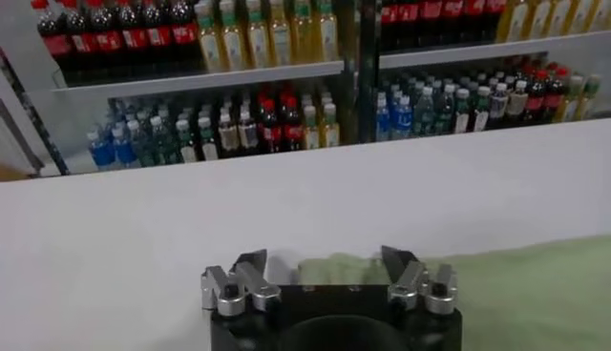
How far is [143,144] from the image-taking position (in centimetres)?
106.6

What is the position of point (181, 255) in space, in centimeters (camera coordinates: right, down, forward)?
(-9.8, 5.9, 24.8)

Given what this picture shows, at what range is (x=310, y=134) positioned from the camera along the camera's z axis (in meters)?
1.122

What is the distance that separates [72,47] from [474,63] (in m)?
1.435

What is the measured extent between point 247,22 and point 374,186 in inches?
33.47

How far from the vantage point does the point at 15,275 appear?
24.0cm

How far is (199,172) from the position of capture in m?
0.351

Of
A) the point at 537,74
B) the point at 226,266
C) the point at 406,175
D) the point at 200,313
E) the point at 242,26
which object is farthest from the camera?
the point at 537,74

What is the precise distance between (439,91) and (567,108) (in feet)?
1.675

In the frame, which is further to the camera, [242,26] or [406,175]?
[242,26]

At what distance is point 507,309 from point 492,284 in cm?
1.8

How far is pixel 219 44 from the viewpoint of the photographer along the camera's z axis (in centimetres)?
95.2

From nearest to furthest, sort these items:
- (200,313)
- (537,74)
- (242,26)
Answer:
1. (200,313)
2. (242,26)
3. (537,74)

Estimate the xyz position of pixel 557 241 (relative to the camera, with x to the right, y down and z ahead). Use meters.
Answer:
(0.191, 0.046, 0.237)

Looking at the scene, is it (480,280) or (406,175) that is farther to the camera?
(406,175)

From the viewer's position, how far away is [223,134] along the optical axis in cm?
108.3

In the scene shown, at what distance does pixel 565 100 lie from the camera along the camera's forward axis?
116.3 centimetres

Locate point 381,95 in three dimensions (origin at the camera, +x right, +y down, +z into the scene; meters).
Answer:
(0.277, -0.311, 1.153)

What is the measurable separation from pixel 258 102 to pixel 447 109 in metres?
0.683

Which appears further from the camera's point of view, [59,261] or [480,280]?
[59,261]

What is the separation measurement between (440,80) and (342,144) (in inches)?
19.15

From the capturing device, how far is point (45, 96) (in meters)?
0.937

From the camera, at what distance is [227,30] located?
937 mm
